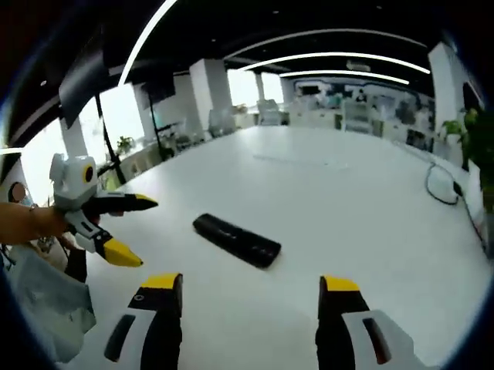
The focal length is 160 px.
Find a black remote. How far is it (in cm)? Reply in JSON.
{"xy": [252, 248], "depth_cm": 20.1}
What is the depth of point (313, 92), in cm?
355.7
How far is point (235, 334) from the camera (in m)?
0.123
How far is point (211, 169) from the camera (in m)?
0.497
